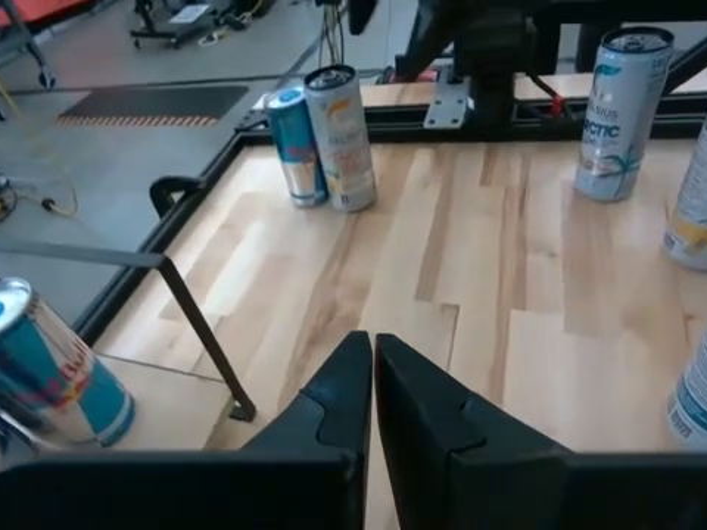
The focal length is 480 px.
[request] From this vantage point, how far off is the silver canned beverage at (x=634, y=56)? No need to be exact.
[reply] Maybe 40 centimetres.
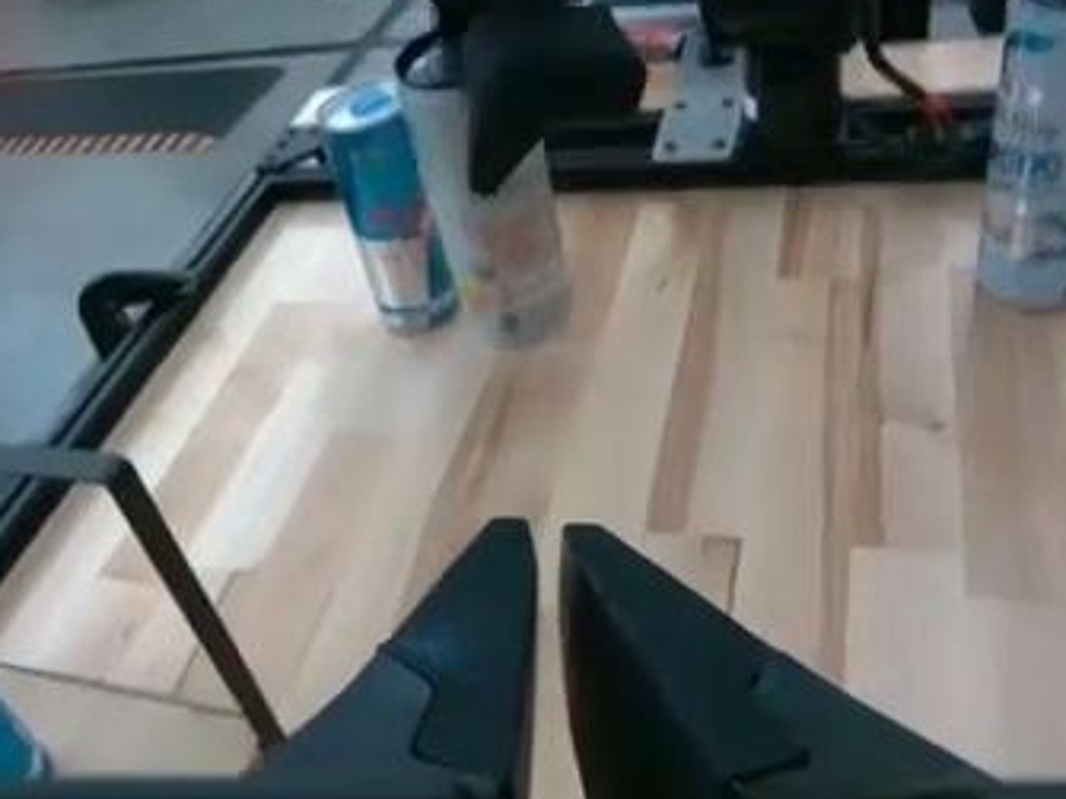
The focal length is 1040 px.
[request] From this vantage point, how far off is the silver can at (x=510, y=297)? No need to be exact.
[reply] Maybe 56 centimetres.
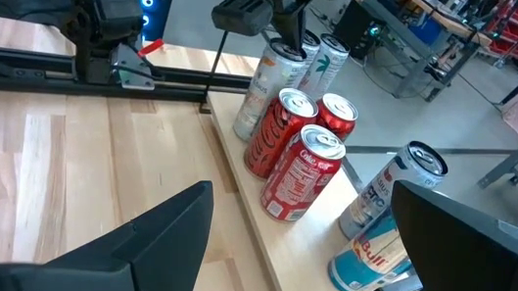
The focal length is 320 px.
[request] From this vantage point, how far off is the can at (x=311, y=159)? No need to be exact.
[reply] Maybe 35 centimetres.
